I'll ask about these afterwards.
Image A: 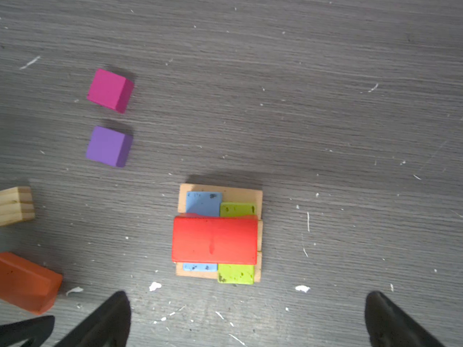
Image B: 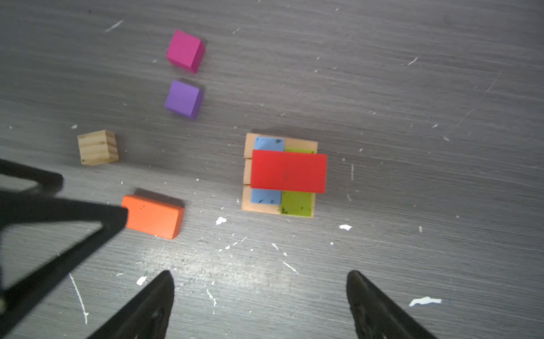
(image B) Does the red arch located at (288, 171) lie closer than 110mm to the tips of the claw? Yes.
